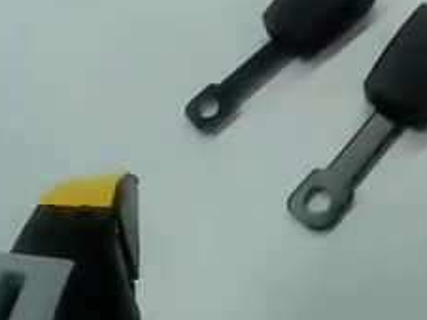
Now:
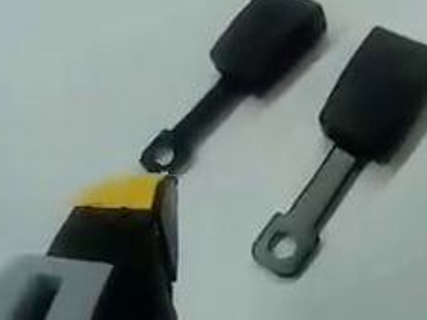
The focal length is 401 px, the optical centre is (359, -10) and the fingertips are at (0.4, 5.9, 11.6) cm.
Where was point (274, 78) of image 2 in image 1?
[322, 43]
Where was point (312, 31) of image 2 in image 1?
[362, 2]
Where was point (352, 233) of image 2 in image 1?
[386, 194]
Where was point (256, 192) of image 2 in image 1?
[296, 146]
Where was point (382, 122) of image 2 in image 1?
[423, 92]
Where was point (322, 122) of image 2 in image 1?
[365, 87]
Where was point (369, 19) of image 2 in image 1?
out of view
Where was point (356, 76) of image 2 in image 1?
[401, 48]
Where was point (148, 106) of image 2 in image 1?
[191, 69]
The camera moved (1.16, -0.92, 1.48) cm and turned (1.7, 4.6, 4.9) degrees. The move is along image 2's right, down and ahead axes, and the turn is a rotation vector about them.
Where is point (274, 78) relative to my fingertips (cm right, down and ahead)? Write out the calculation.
Same point in image 1: (322, 43)
Lens distortion: too large to triangulate
Depth by eye ~ 24.8 cm
Right of the camera ~ -5.4 cm
Down from the camera ~ 5.6 cm
Offset = (right, down, depth) - fingertips = (-5.4, 5.6, 24.8) - (0.4, 5.9, 11.6) = (-5.8, -0.3, 13.2) cm
Between the fingers? no
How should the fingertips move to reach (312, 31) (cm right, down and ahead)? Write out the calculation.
Same point in image 1: (362, 2)
Lens distortion: small
Without the rotation = (362, 2) rotated by (-1.7, -4.6, -4.9) degrees = (331, 15)
Shift in x = 331 - 312 = 19 px
Pixels from centre = 331 - 359 = -28 px
Depth = (focal length * move right - pixels from centre * move ahead) / shift = (401 * 1.16 - (-28) * 1.48) / 19 = (465.16 - (-41.44)) / 19 = 506.6 / 19 = 26.7 cm
Right of the camera = (x - centre x) * depth / focal length = (312 - 359) * 26.7 / 401 = -3.1 cm
Down from the camera = (y - centre y) * depth / focal length = (31 - (-10)) * 26.7 / 401 = 2.7 cm
Offset = (right, down, depth) - fingertips = (-3.1, 2.7, 26.7) - (0.4, 5.9, 11.6) = (-3.5, -3.2, 15.1) cm
Between the fingers? no
